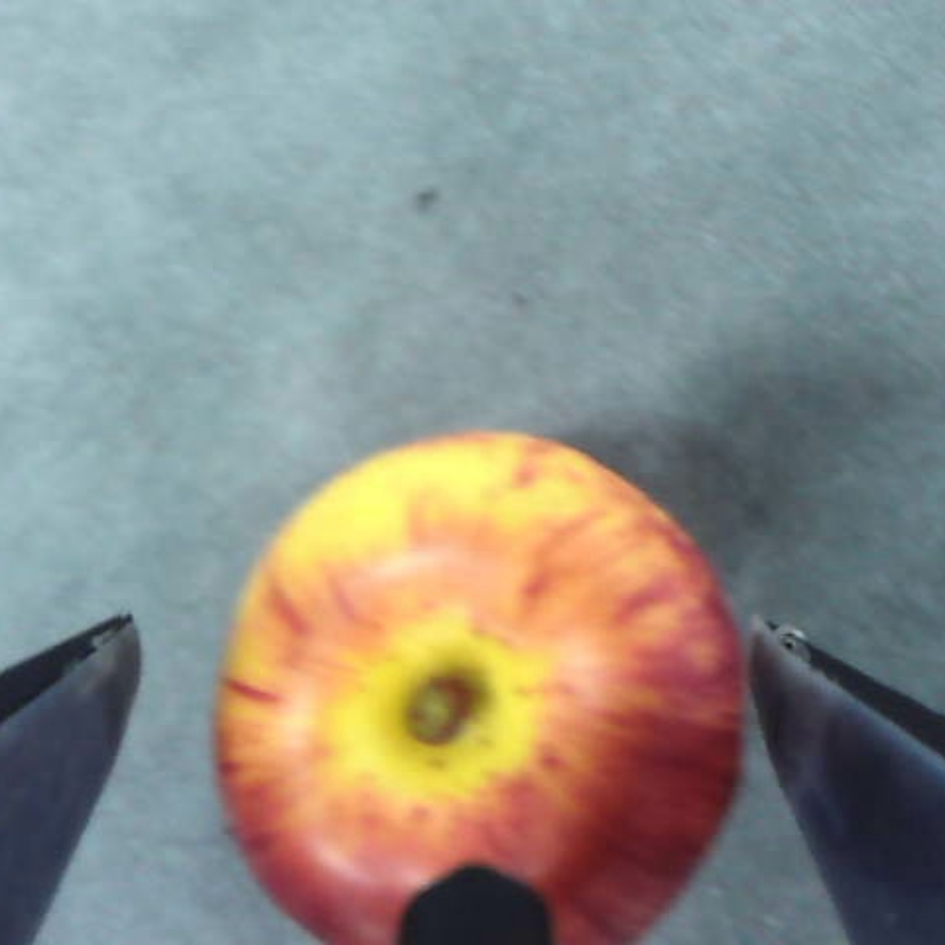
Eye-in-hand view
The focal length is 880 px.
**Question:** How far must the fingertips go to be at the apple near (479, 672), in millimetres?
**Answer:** Distance is 36 mm.

